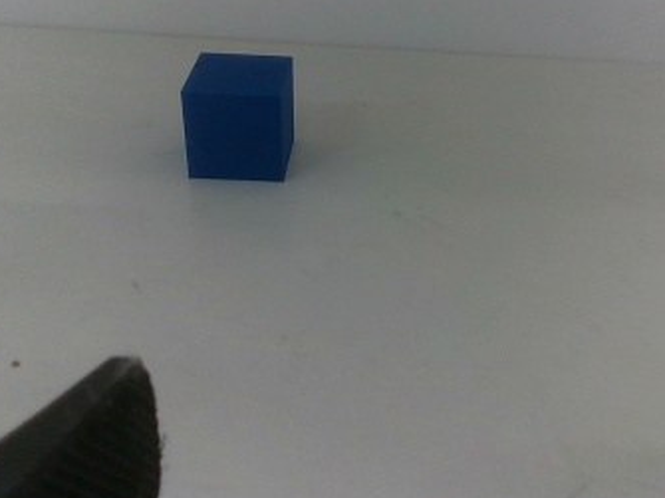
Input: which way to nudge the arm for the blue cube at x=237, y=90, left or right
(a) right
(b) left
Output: (b)
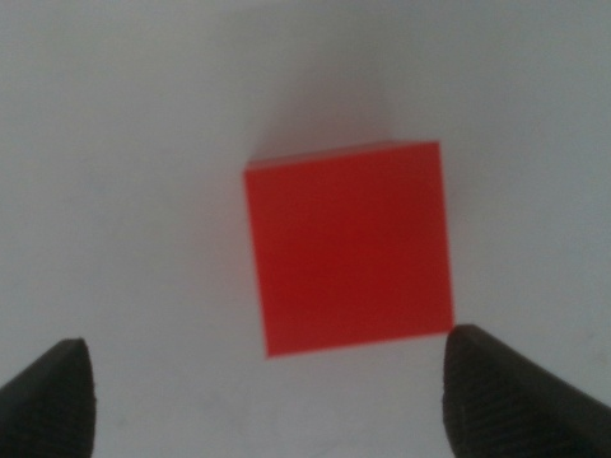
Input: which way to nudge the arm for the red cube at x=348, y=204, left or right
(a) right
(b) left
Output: (a)
